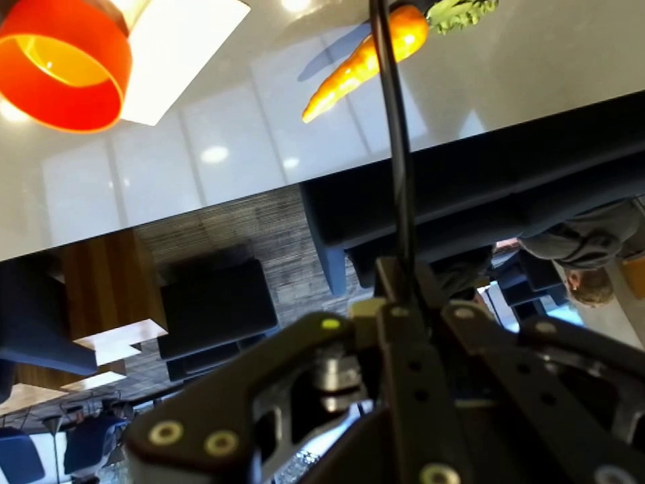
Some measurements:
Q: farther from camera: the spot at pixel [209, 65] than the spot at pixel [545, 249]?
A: No
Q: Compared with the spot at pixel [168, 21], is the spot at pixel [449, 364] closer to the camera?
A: Yes
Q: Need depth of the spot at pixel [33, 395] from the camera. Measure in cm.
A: 356.5
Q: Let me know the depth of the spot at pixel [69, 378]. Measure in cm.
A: 354.3
